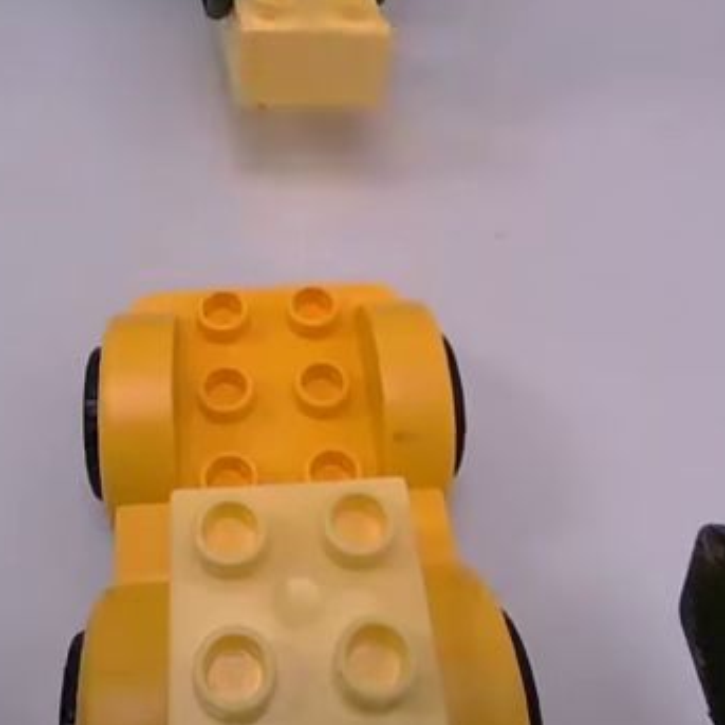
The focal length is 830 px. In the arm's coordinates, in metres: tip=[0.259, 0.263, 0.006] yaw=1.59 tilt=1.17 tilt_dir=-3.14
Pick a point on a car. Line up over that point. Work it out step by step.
Car: pixel (275, 428)
Where the gripper would land: (281, 602)
Offset right in the picture ≈ 0.000 m
Offset up in the picture ≈ 0.034 m
Picture right, in the arm's axes = (cos(yaw), sin(yaw)) = (cos(1.59), sin(1.59)) = (-0.019, 1.000)
Picture up, in the arm's axes = (-sin(yaw), cos(yaw)) = (-1.000, -0.019)
Move = offset right × picture right + offset up × picture up = 0.000 × (-0.019, 1.000) + 0.034 × (-1.000, -0.019) = (-0.034, -0.001) m
Goal = tip + move = (0.259, 0.263) + (-0.034, -0.001) = (0.225, 0.262) m
Length of the move = √((-0.034)² + (-0.001)²) = 0.034 m
Lined up before moving (within 0.02 m)? 0.034 ≥ 0.02, so no
